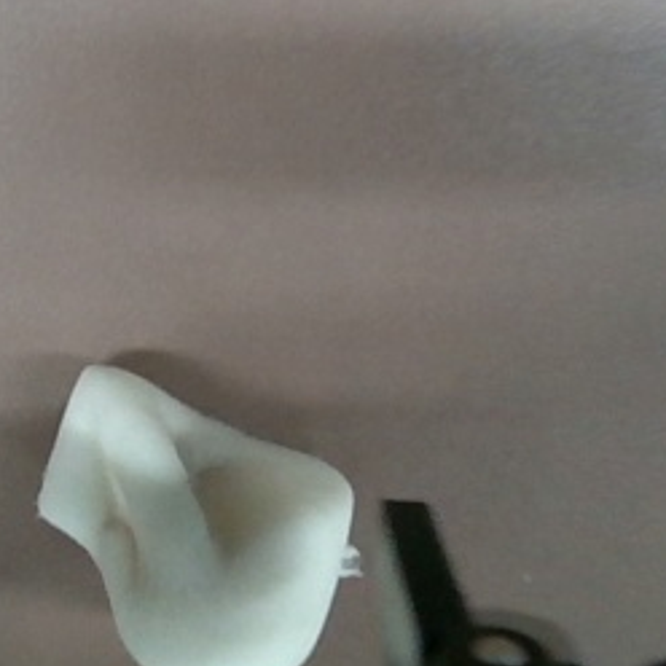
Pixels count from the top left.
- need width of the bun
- about 57 mm
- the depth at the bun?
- about 181 mm
